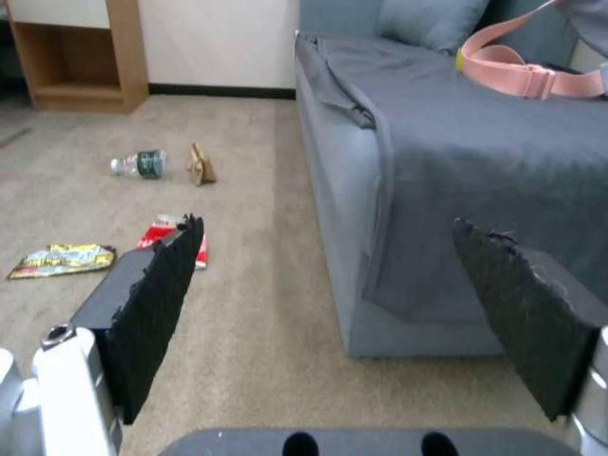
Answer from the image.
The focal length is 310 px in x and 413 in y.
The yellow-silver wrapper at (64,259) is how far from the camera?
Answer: 0.662 metres or so.
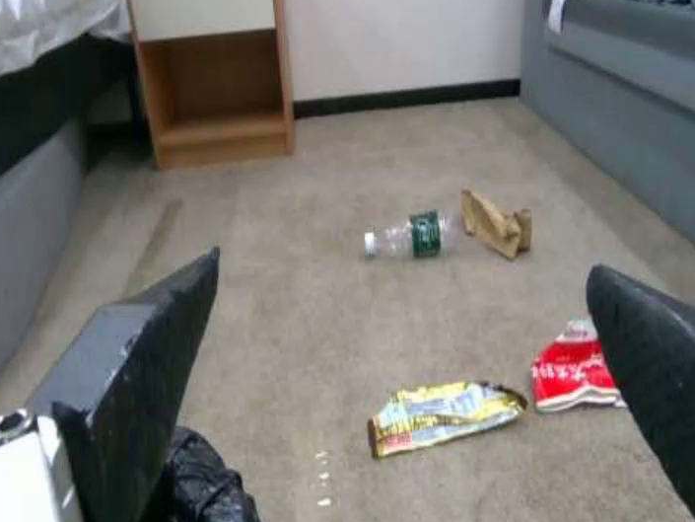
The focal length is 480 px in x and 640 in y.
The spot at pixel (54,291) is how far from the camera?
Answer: 0.954 metres or so.
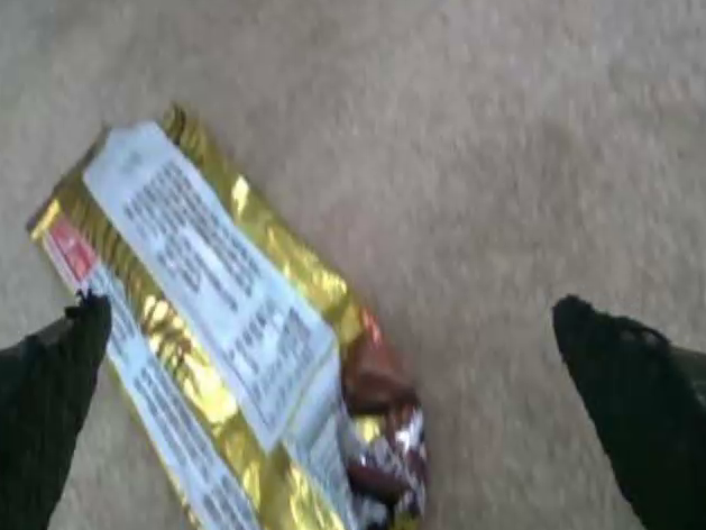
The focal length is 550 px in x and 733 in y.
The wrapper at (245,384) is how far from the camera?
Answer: 0.161 metres or so.
